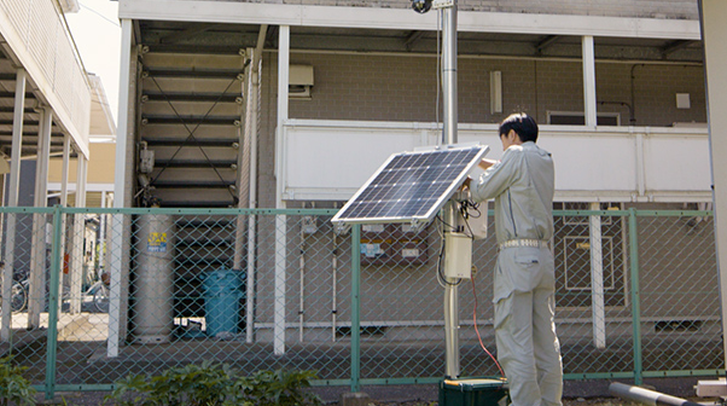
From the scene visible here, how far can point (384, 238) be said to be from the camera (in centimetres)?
1027

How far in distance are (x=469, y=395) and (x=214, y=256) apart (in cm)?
631

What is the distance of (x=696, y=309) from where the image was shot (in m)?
10.1

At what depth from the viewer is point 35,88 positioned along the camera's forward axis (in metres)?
11.6

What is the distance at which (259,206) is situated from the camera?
1017 centimetres

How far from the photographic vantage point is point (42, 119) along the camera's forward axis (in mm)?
12689

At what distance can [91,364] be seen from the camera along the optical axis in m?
7.52

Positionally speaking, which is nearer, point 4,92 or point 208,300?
point 208,300

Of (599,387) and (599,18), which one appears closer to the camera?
(599,387)

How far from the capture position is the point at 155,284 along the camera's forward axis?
911 cm

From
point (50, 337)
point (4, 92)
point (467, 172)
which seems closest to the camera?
point (467, 172)

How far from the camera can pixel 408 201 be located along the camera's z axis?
4.69 metres

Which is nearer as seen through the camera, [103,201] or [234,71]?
[234,71]

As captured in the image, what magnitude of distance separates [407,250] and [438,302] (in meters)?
0.79

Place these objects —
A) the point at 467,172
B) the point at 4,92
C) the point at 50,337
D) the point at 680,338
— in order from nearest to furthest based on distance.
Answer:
1. the point at 467,172
2. the point at 50,337
3. the point at 680,338
4. the point at 4,92

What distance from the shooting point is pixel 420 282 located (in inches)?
412

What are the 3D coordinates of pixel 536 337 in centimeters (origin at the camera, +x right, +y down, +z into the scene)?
(105, 82, 479)

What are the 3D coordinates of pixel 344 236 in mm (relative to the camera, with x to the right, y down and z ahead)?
(-245, 432, 10197)

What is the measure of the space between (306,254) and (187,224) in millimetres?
1825

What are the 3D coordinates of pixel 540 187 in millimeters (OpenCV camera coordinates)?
(1067, -91, 4763)

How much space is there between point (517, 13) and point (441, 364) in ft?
14.8

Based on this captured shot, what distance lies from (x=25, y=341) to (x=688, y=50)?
9892 millimetres

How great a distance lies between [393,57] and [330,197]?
283 cm
